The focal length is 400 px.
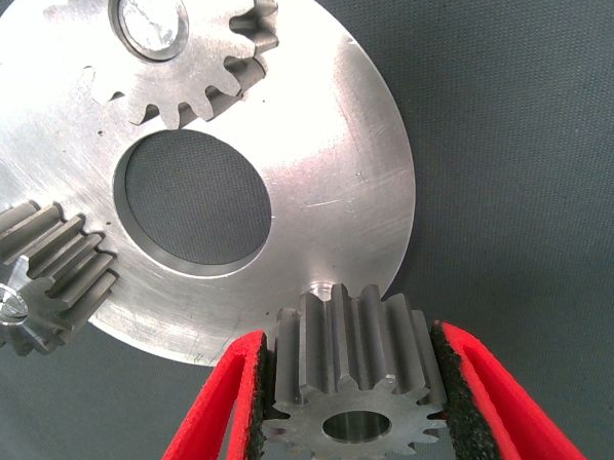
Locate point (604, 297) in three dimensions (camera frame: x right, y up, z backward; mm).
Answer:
(103, -23, -133)

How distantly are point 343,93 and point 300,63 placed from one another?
1.3cm

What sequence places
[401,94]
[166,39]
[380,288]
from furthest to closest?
[380,288], [401,94], [166,39]

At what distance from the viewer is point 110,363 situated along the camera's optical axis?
0.530 feet

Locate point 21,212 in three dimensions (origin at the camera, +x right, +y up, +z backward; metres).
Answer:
(-0.083, 0.005, -0.115)

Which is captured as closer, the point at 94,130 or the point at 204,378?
the point at 94,130

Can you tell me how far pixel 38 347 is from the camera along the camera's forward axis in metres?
0.112

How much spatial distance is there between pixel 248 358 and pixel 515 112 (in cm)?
9.3

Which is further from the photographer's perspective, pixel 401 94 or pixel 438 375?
pixel 401 94

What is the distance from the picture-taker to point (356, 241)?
122 mm

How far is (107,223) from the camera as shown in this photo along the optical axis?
0.408 feet

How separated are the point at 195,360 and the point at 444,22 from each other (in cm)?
13.6

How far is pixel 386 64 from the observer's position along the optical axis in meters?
0.101

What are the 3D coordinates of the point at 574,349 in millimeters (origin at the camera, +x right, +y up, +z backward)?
(101, -45, -145)

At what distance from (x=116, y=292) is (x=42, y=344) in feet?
0.097

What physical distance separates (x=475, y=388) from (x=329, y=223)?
0.064 m

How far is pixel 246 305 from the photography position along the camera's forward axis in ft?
0.445

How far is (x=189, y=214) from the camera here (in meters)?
0.127

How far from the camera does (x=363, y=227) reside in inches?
4.73

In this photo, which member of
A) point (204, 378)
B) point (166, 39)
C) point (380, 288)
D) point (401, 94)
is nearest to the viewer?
point (166, 39)

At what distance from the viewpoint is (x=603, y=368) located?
0.148 metres

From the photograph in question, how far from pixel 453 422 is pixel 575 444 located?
138 millimetres

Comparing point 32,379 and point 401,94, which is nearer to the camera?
point 401,94
